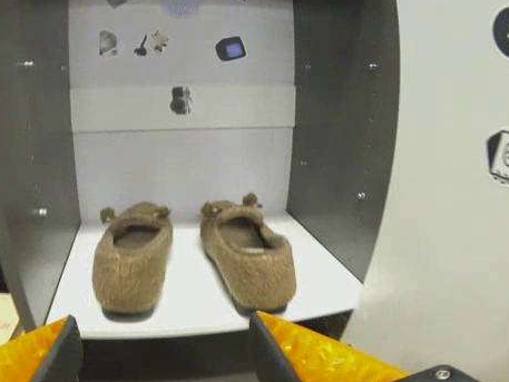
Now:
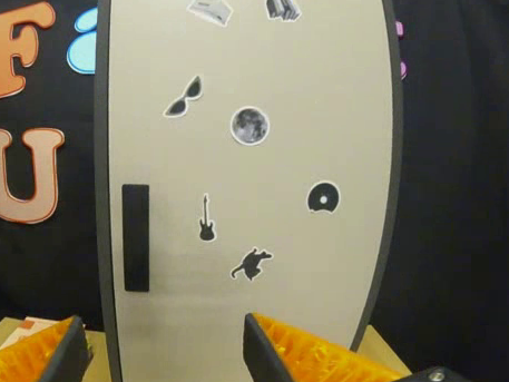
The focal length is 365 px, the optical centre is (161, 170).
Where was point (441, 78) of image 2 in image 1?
hidden
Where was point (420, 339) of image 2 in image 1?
hidden
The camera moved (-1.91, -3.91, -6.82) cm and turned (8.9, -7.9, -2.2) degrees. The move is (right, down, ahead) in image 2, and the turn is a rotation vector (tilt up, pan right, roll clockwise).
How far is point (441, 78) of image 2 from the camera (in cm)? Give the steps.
Match in image 1: hidden, so can't triangulate
Depth by eye ≈ 60.9 cm
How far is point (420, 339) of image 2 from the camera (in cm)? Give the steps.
Match in image 1: hidden, so can't triangulate
Depth by eye ≈ 70.3 cm
